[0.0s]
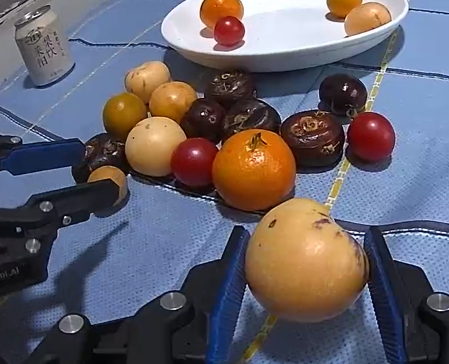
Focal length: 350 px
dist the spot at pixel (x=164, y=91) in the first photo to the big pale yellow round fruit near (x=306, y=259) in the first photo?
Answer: 19.8 cm
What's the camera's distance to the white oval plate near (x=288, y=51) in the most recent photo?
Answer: 23.9 cm
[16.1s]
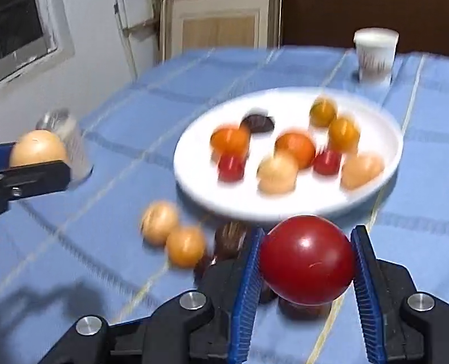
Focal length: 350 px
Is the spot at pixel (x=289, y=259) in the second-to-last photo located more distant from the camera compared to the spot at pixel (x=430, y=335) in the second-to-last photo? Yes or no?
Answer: yes
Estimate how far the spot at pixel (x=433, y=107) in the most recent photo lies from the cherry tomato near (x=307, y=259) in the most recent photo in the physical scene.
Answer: 46.1 cm
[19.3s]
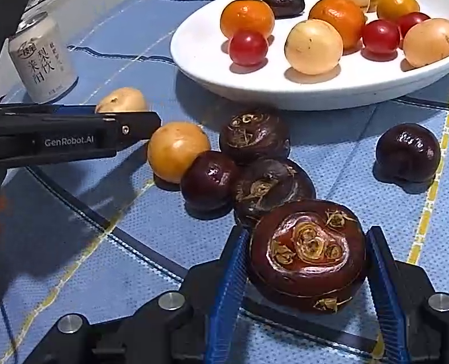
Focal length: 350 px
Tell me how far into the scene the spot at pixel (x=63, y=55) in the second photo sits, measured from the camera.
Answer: 136.1 cm
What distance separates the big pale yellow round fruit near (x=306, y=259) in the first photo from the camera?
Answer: 9.7 cm
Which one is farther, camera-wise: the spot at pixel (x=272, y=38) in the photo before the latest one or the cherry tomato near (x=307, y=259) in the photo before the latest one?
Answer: the spot at pixel (x=272, y=38) in the photo before the latest one
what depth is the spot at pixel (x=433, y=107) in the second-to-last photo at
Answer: 44.5 cm
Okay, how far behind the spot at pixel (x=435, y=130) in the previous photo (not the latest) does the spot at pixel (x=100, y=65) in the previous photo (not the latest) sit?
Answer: 110.6 cm
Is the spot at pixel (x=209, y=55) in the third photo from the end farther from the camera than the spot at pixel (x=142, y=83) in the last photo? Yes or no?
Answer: no
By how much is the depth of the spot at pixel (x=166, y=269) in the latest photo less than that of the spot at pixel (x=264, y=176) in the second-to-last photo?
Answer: 16.8 cm
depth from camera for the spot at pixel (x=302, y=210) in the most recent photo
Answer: 11.8 cm
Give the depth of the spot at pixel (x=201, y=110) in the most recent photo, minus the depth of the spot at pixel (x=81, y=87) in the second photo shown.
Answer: -120.6 cm
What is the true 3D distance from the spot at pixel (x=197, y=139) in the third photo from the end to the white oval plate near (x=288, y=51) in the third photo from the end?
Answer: 9.5 cm
